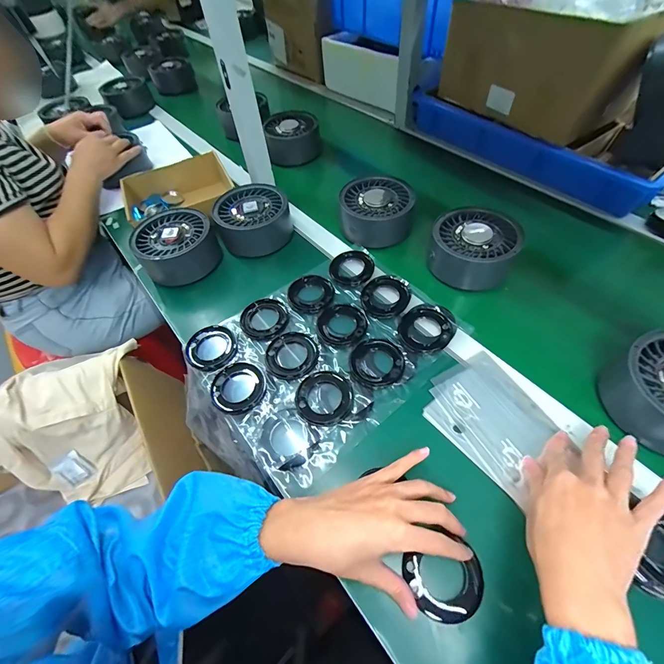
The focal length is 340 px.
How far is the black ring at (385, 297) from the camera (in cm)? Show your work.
Endpoints: (360, 297), (410, 297)
Real span ≈ 8.2 cm
Apparent span = 410 - 360 = 50 px
Distance from the camera = focal length × real span / apparent span = 340 × 8.2 / 50 = 55.8 cm
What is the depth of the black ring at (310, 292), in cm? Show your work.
Endpoints: (287, 294), (334, 294)
Real span ≈ 7.9 cm
Apparent span = 334 - 287 = 47 px
Distance from the camera = focal length × real span / apparent span = 340 × 7.9 / 47 = 57.1 cm
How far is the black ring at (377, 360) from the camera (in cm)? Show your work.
Endpoints: (349, 363), (405, 363)
Real span ≈ 8.1 cm
Apparent span = 405 - 349 = 56 px
Distance from the camera = focal length × real span / apparent span = 340 × 8.1 / 56 = 49.2 cm
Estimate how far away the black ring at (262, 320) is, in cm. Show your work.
Endpoints: (239, 319), (289, 319)
Real span ≈ 7.9 cm
Apparent span = 289 - 239 = 50 px
Distance from the camera = focal length × real span / apparent span = 340 × 7.9 / 50 = 53.7 cm
